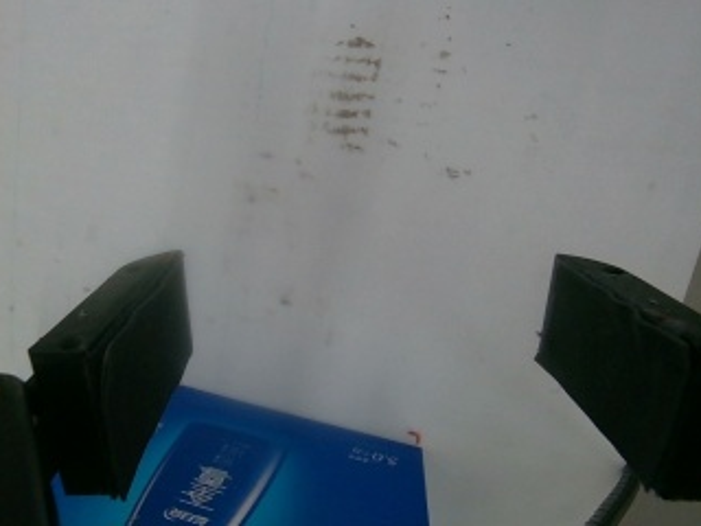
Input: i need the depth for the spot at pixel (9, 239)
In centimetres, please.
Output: The z-distance from the camera to the spot at pixel (9, 239) is 34.7 centimetres.
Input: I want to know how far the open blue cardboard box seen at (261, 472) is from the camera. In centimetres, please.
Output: From where the picture was taken, the open blue cardboard box seen at (261, 472) is about 27.6 centimetres away.
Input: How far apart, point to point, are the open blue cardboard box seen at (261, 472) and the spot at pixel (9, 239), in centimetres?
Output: A straight line from the open blue cardboard box seen at (261, 472) to the spot at pixel (9, 239) would be 26.2 centimetres long.
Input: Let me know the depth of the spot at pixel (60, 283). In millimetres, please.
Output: The spot at pixel (60, 283) appears at a camera distance of 349 millimetres.
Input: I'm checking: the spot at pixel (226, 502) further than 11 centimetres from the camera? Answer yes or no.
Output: yes
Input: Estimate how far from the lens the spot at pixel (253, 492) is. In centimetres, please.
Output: The spot at pixel (253, 492) sits 25.8 centimetres from the camera.
